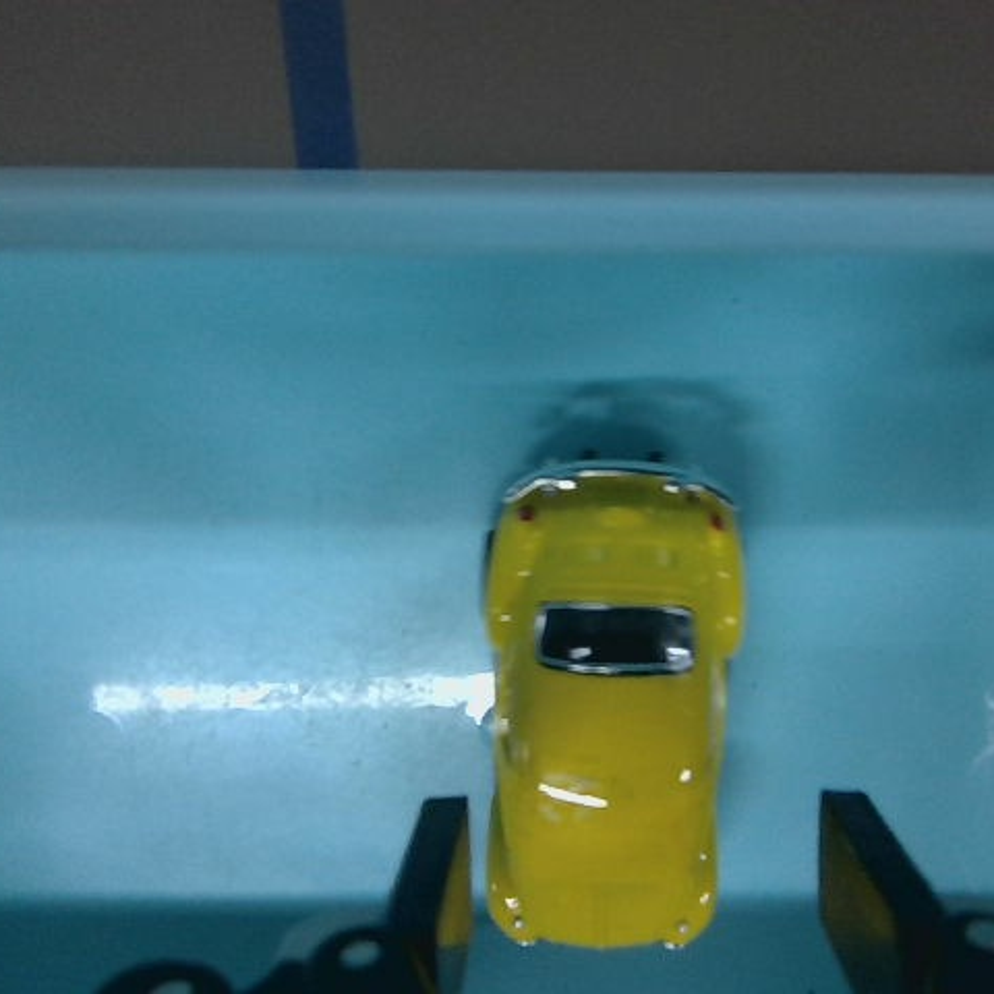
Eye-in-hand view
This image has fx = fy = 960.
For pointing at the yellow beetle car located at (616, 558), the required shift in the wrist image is up.
